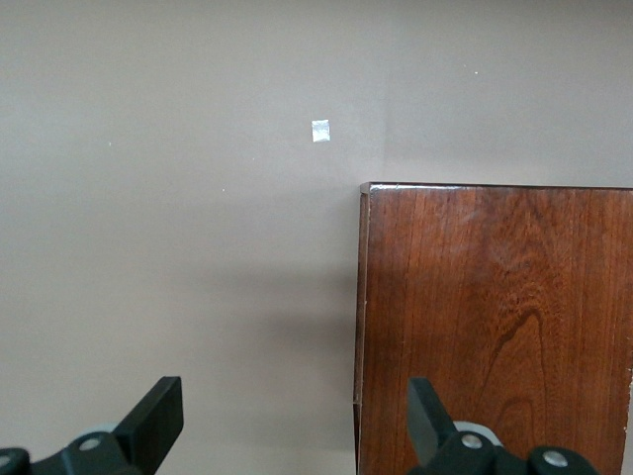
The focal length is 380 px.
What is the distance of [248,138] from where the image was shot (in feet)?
1.805

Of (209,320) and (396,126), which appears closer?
(396,126)

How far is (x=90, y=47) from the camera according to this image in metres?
0.544

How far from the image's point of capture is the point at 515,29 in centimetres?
51.4

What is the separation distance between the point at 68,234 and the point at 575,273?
2.177 ft

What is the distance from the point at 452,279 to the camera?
35.4cm

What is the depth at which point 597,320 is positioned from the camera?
0.353 m

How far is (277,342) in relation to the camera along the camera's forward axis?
58.9 cm

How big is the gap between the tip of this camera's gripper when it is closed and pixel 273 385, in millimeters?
468

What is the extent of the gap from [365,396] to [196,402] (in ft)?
1.164

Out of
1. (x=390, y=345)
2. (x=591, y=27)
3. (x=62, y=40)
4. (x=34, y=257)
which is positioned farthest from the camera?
(x=34, y=257)

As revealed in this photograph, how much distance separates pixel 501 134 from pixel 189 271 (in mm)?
496

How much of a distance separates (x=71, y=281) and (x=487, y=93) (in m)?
0.677

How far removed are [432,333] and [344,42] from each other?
0.405m

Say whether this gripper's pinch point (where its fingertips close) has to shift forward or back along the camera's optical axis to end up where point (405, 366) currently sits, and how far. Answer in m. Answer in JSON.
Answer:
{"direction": "forward", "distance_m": 0.203}

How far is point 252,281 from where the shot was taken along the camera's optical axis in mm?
579

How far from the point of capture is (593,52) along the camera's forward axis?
0.513 meters

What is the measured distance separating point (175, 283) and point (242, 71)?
0.327 meters

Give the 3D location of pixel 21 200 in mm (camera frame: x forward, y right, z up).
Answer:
(580, -455, 63)

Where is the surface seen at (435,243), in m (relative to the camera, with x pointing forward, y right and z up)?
(0.350, 0.106, -0.002)

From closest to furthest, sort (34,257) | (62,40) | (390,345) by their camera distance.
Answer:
1. (390,345)
2. (62,40)
3. (34,257)

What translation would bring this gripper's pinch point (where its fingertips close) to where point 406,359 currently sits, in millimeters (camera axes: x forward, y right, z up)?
(202, 93, -50)

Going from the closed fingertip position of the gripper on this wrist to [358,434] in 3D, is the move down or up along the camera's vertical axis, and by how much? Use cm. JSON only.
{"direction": "down", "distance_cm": 13.5}

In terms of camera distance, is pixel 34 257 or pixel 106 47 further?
pixel 34 257

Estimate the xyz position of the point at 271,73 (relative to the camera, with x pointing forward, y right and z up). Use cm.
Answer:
(53.7, -6.8, 23.6)

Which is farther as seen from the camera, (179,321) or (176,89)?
(179,321)

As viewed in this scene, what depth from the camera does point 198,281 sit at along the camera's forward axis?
583mm
